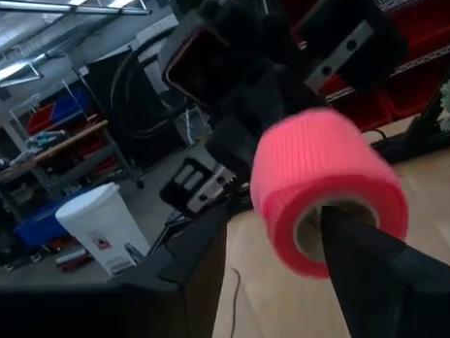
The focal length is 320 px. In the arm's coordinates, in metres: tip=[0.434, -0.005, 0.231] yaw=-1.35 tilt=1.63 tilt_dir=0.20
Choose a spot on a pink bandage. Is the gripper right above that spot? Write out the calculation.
Pink bandage: at (330, 186)
Going straight down, the gripper lands at: (277, 220)
Offset right in the image ≈ 0.021 m
Offset up in the image ≈ -0.008 m (measured parallel to the ground, though from here the point appears above the landing spot)
Image right, in the arm's axes = (cos(yaw), sin(yaw)) = (cos(-1.35), sin(-1.35)) = (0.219, -0.976)
Image up, in the arm's axes = (-sin(yaw), cos(yaw)) = (0.976, 0.219)
Move = offset right · image right + offset up · image up = 0.021 · (0.219, -0.976) + (-0.008) · (0.976, 0.219) = (-0.003, -0.022) m
New position = tip + move = (0.434, -0.005) + (-0.003, -0.022) = (0.431, -0.027) m
Distance to move = √((-0.003)² + (-0.022)²) = 0.022 m
Lined up (within 0.02 m)? 0.022 ≥ 0.02, so no
